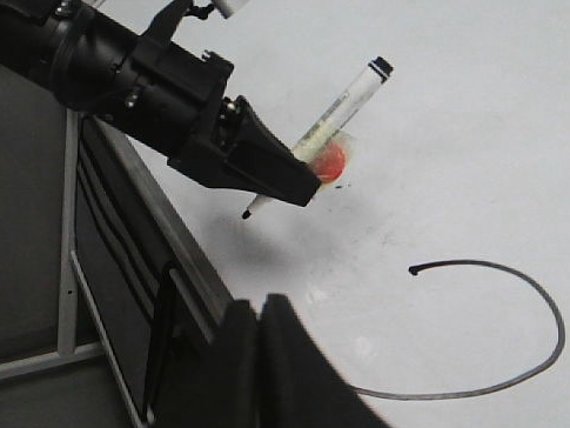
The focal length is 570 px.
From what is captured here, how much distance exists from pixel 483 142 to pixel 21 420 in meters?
1.166

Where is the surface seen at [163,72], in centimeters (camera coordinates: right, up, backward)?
(-6.7, 7.8, -31.1)

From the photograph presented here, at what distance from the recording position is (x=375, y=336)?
39.5 centimetres

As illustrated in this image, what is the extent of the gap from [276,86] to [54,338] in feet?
3.197

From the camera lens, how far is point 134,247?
76.3cm

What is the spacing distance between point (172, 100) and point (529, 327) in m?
0.246

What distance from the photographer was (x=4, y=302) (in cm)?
117.4

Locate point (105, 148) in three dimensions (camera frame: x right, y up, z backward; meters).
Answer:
(-0.267, 0.097, -0.840)

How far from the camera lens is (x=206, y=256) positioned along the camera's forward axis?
508 mm

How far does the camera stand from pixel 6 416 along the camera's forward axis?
1220 mm

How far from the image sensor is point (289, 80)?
563mm

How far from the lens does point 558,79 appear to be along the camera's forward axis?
0.416m

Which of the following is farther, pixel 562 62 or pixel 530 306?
pixel 562 62

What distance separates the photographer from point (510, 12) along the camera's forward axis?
0.465 meters

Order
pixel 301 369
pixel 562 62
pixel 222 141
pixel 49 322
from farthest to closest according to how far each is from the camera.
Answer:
1. pixel 49 322
2. pixel 562 62
3. pixel 222 141
4. pixel 301 369

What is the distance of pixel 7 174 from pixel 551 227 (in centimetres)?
93.4

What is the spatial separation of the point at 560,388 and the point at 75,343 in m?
1.197

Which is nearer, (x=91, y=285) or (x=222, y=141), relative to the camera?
(x=222, y=141)

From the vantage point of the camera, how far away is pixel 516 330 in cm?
35.4

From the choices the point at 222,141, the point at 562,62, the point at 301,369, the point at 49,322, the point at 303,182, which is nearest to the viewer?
the point at 301,369

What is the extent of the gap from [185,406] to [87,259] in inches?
38.84

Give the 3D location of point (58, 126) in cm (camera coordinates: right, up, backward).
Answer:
(-40.9, 15.8, -101.9)

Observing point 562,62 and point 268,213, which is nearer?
point 562,62
